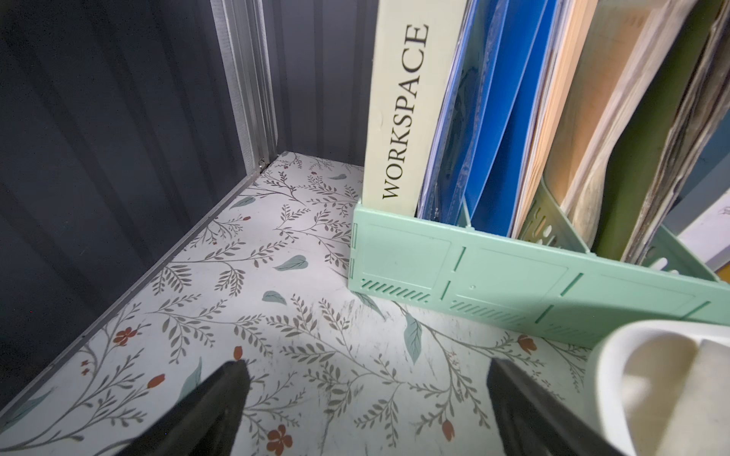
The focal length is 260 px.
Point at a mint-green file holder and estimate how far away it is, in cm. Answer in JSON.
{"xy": [559, 293], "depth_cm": 19.1}
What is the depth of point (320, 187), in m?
0.359
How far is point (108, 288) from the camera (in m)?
0.246
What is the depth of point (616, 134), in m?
0.169
